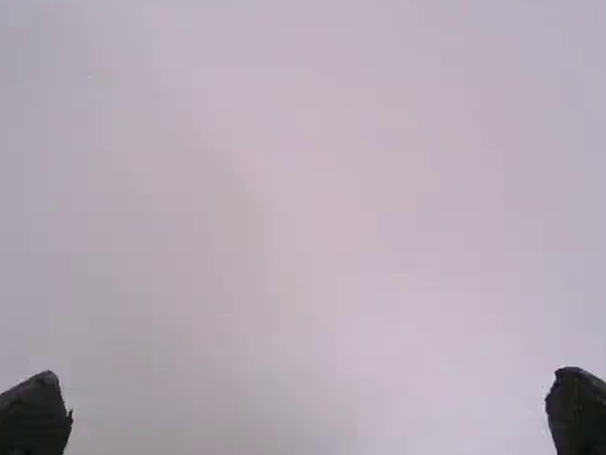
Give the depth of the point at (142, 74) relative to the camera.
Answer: It's roughly 26.2 centimetres from the lens.
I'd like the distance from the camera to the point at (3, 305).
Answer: 20.9 centimetres from the camera.
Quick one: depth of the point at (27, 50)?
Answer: The camera is 26.5 centimetres from the point at (27, 50).
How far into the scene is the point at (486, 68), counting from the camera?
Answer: 27.6 centimetres.
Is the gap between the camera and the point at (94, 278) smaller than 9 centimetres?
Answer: no
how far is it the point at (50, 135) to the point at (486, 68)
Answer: roughly 23.2 centimetres
